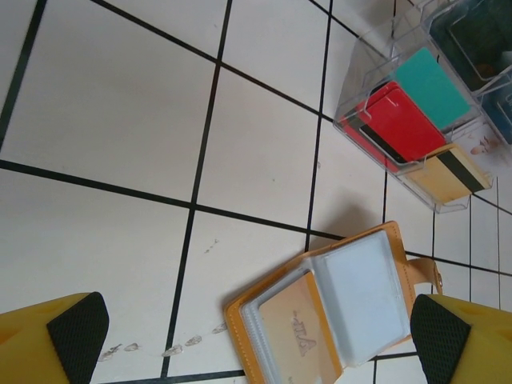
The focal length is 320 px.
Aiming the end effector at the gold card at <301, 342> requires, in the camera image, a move down.
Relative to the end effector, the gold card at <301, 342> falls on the right.
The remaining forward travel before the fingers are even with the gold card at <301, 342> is 3.2 inches.
